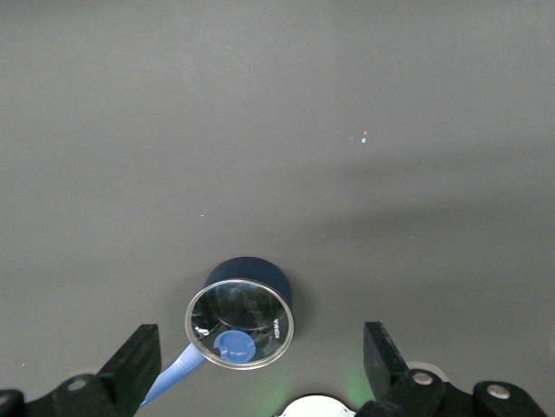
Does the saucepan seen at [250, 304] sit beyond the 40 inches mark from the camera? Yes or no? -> No
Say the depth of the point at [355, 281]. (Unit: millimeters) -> Depth: 610 millimeters.
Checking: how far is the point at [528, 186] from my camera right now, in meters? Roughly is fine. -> 0.54 meters from the camera.
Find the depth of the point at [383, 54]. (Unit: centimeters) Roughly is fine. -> The camera is 49 centimeters from the point at [383, 54].
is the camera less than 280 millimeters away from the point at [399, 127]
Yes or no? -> No
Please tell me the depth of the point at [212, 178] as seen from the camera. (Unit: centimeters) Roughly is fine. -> Approximately 56 centimeters.
